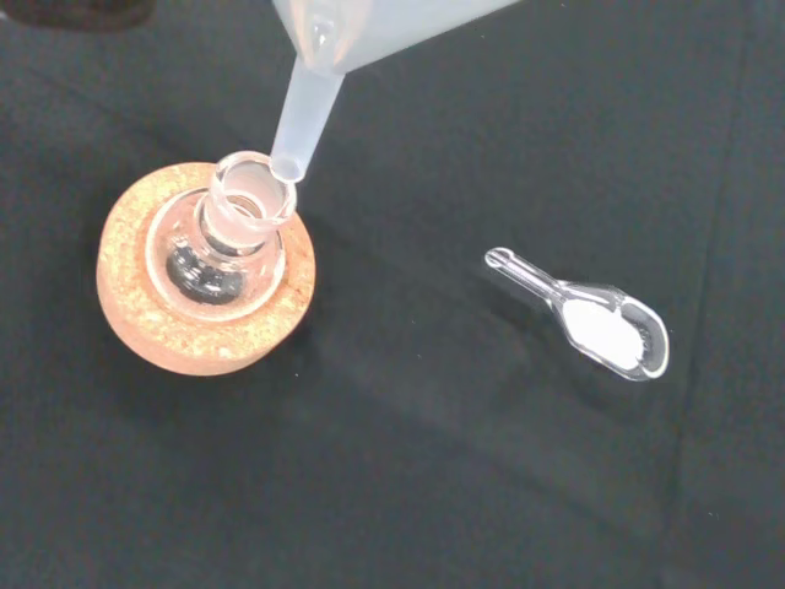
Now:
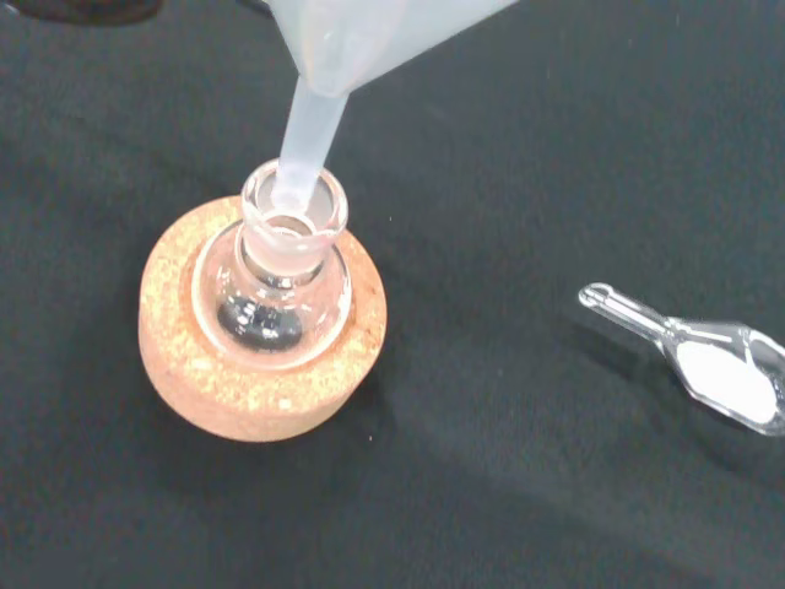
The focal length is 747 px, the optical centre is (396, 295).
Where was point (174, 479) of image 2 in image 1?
[129, 406]
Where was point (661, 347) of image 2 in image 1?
[550, 304]
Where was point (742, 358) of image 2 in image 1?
[617, 316]
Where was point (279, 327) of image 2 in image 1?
[222, 285]
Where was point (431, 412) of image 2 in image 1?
[350, 354]
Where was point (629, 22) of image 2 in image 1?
out of view
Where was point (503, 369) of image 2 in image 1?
[415, 318]
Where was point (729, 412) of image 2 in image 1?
[601, 360]
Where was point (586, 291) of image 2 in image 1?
[492, 254]
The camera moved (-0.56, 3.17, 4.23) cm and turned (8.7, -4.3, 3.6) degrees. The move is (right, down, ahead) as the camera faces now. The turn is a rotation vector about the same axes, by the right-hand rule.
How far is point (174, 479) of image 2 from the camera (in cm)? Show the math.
Match in image 1: (129, 406)
Lens distortion: small
Corrected for the turn = (129, 406) rotated by (-8.7, 4.3, -3.6) degrees = (193, 537)
Disparity in y = 537 − 479 = 58 px
Pixels from centre = 537 − 295 = 242 px
Depth = (focal length × move down − pixels from centre × move ahead) ÷ disparity = (747 × 3.17 − 242 × 4.23) ÷ 58 = (2367.99 − 1023.66) ÷ 58 = 1344.33 ÷ 58 = 23.2 cm
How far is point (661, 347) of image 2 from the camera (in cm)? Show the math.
Match in image 1: (550, 304)
Lens distortion: small
Corrected for the turn = (550, 304) rotated by (-8.7, 4.3, -3.6) degrees = (616, 408)
Disparity in y = 408 − 347 = 61 px
Pixels from centre = 408 − 295 = 113 px
Depth = (focal length × move down − pixels from centre × move ahead) ÷ disparity = (747 × 3.17 − 113 × 4.23) ÷ 61 = (2367.99 − 477.99) ÷ 61 = 1890 ÷ 61 = 31.0 cm
